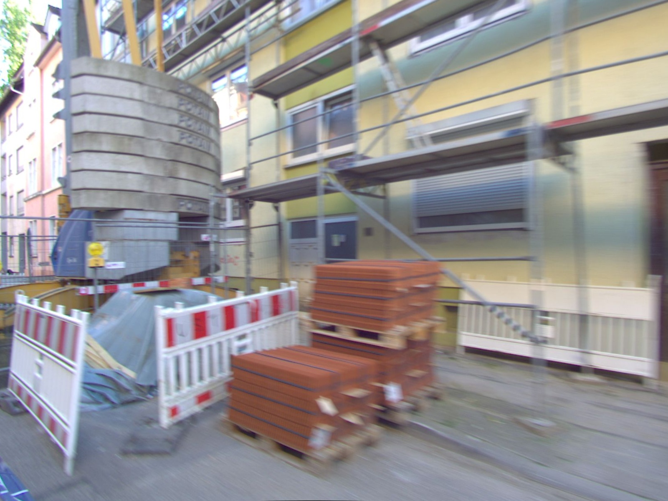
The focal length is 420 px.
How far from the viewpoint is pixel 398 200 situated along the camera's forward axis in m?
6.75

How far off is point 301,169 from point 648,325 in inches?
237

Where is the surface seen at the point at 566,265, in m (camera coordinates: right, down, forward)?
(2.80, 0.17, 5.17)

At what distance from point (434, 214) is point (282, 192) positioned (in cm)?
257

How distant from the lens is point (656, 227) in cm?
470

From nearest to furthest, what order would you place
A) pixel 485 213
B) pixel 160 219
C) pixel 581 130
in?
pixel 581 130, pixel 485 213, pixel 160 219

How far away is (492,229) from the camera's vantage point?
229 inches

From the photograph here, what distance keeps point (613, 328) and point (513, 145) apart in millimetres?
2270

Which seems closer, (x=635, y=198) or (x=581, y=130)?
(x=581, y=130)

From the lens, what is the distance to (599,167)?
494 cm

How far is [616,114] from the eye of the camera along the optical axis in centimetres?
350

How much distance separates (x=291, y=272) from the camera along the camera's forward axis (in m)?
8.71

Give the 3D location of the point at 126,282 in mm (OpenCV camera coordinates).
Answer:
(-3239, 485, 6362)

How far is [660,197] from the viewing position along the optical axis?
184 inches

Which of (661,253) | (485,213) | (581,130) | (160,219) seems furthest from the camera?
(160,219)

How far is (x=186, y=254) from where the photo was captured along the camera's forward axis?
7.80 metres

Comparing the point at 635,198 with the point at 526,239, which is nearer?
the point at 635,198

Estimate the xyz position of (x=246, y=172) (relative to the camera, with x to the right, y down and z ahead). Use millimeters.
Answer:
(-1979, -1720, 9321)

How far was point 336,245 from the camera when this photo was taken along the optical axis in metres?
7.86

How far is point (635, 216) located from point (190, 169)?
20.8 feet

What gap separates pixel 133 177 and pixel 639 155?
21.9ft

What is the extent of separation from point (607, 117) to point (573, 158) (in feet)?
5.19

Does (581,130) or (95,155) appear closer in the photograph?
(581,130)
